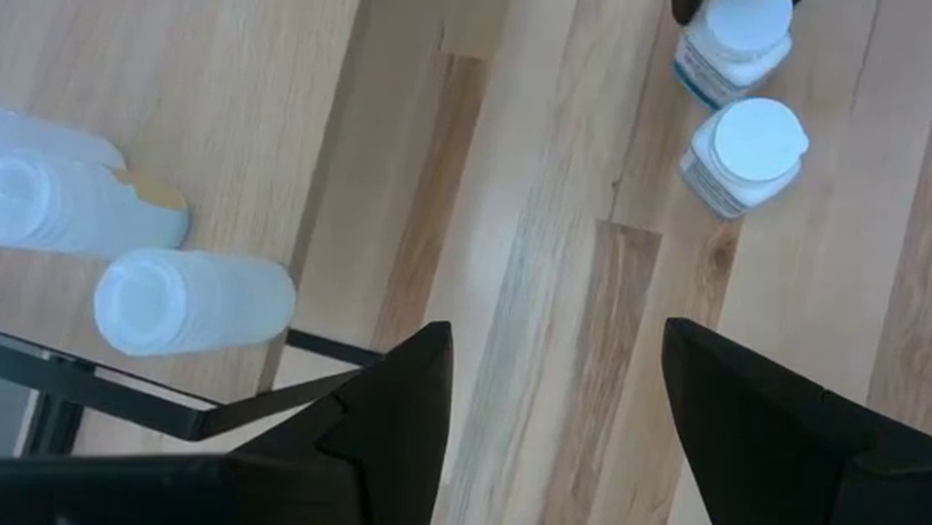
Along the line the hand is pointing, how far ahead of the fingertips does the white cap near (762, 140) lie?
1: 166 mm
2: 239 mm
1: 166 mm
quick check: the white cap near (762, 140) left or right of the tool tip
1: left
2: right
2: right
To aim straight at the white cap near (762, 140), how far up or down in the gripper's frame should the gripper travel? I need it in millimeters.
Up: 14 mm
